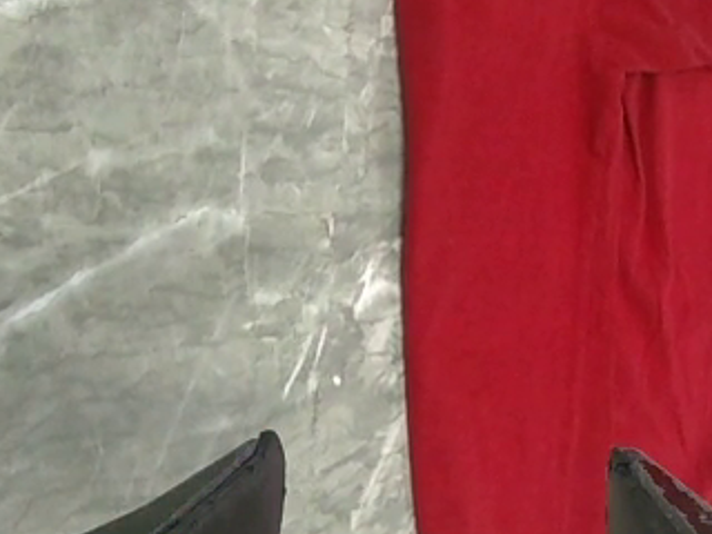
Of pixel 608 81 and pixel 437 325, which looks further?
pixel 608 81

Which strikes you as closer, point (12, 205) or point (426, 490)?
point (12, 205)

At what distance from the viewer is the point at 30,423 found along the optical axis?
0.854ft

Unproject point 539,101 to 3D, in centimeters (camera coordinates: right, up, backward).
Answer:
(7.5, 6.7, -35.5)

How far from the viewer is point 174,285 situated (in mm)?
282

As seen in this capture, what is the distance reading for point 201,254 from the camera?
287 mm

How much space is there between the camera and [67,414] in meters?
0.266

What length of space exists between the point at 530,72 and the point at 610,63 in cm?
4.8

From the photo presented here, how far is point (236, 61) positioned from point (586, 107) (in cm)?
15.8

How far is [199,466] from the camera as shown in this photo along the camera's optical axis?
292 mm

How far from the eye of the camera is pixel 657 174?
40.4cm

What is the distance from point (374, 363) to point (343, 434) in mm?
29

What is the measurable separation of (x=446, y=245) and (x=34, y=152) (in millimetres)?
148

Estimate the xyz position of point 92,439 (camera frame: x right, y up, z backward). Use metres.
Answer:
(-0.079, -0.052, -0.271)

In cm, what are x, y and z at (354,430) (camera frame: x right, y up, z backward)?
(0.0, -6.2, -32.8)

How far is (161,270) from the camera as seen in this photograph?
11.01 inches

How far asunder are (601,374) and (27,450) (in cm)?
25.4

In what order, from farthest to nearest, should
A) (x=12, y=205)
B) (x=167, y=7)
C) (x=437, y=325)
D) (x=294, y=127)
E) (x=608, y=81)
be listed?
(x=608, y=81)
(x=437, y=325)
(x=294, y=127)
(x=167, y=7)
(x=12, y=205)

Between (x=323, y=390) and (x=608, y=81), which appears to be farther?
(x=608, y=81)

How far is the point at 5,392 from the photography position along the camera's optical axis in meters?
0.256

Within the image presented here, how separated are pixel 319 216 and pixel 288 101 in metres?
0.040

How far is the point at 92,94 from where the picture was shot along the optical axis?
26.4 cm

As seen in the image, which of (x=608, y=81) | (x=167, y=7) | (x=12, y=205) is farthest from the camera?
(x=608, y=81)
